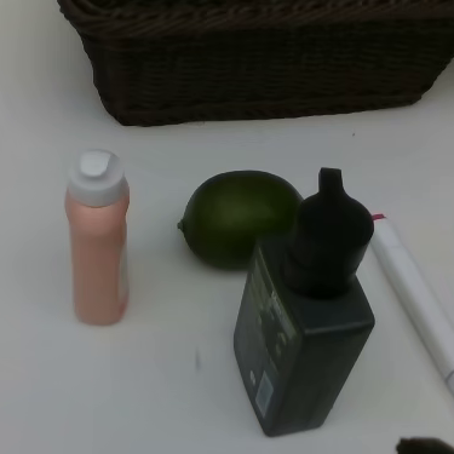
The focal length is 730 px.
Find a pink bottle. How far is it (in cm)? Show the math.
Location: (99, 239)
Edges: (70, 237), (126, 237)
Size in the image = 126 - 70 = 56 px
Physical size ≈ 2.9 cm
Depth = focal length × physical size / size in the image = 730 × 2.9 / 56 = 37.8 cm
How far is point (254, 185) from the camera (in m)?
0.436
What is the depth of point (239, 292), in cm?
45.5
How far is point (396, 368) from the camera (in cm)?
42.3
